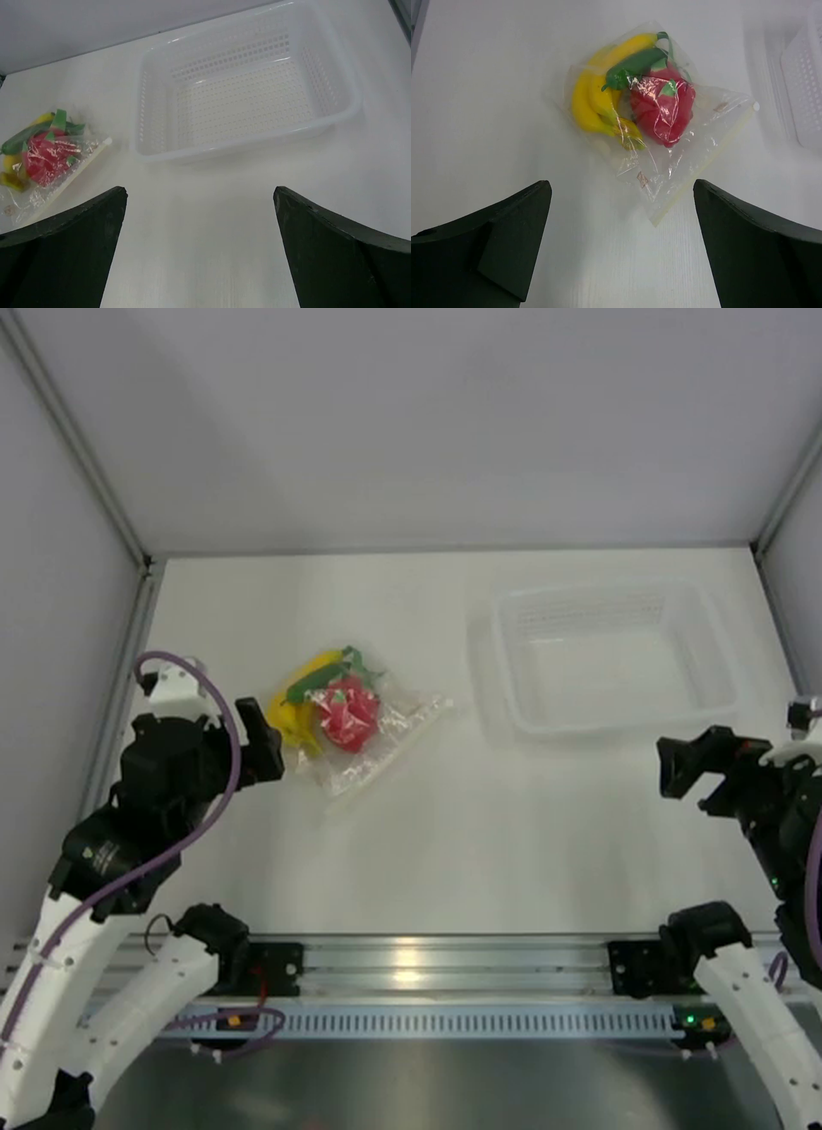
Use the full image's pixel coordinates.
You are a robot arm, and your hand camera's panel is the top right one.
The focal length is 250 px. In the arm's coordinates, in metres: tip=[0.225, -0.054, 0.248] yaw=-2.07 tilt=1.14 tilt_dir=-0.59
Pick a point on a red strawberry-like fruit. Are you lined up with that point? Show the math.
Red strawberry-like fruit: pixel (664, 110)
Going straight down, the gripper lands at: (592, 208)
Offset right in the image ≈ 0.086 m
Offset up in the image ≈ 0.126 m
Image right, in the arm's axes = (cos(yaw), sin(yaw)) = (cos(-2.07), sin(-2.07)) = (-0.479, -0.878)
Image up, in the arm's axes = (-sin(yaw), cos(yaw)) = (0.878, -0.479)
Move = offset right × image right + offset up × image up = 0.086 × (-0.479, -0.878) + 0.126 × (0.878, -0.479) = (0.069, -0.136) m
Target = tip + move = (0.225, -0.054) + (0.069, -0.136) = (0.294, -0.190) m
Distance to move = √(0.069² + (-0.136)²) = 0.153 m
Lined up (within 0.02 m)? 0.153 ≥ 0.02, so no
